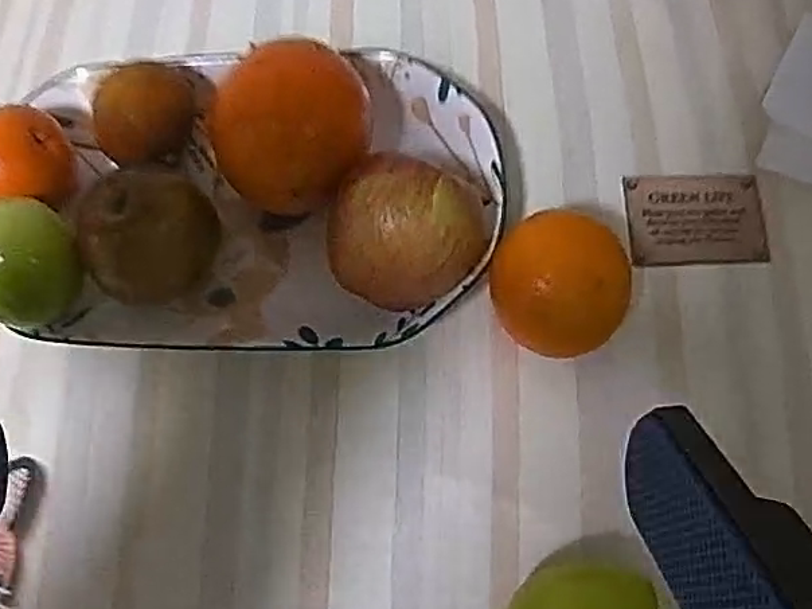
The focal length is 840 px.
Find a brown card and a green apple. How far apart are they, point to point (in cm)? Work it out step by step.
Brown card: pixel (688, 221), depth ≈ 37.9 cm
Green apple: pixel (16, 245), depth ≈ 34.8 cm
Offset in the image plane ≈ 31.0 cm
Depth offset = 37.9 − 34.8 = 3.1 cm
Straight-line distance = √(offset in the image plane² + depth offset²) = √(31.0² + 3.1²) = 31.2 cm
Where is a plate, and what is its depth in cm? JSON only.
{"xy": [269, 293], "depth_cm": 38.5}
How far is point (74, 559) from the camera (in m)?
0.346
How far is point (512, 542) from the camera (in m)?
0.325
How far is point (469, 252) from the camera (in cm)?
34.1
